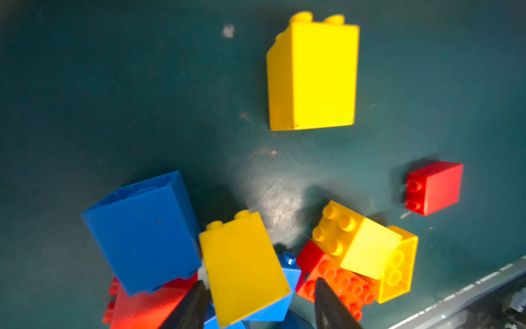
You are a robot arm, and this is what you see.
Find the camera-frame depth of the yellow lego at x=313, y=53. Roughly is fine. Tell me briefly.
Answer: I'd say 8 cm.
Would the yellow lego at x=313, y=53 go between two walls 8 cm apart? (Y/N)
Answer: Y
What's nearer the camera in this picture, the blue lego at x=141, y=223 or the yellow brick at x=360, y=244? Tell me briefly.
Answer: Looks like the blue lego.
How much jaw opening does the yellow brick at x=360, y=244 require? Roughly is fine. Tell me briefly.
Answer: It measures about 3 cm.
